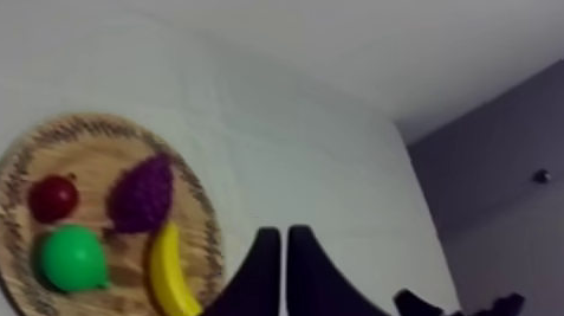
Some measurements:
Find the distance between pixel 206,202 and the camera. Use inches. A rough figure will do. 27
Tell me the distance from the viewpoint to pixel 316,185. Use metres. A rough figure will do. 0.95
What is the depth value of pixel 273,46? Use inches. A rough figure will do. 40
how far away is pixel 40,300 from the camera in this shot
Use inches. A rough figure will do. 17
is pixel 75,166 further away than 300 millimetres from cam yes
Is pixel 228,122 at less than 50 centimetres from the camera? no
